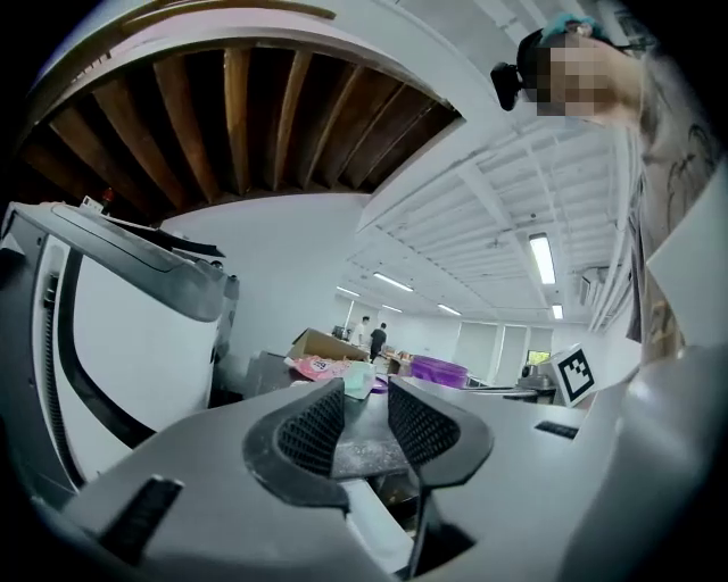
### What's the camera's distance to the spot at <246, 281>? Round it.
about 1.2 m

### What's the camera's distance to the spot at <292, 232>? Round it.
about 1.4 m

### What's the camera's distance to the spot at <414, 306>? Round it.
about 5.7 m

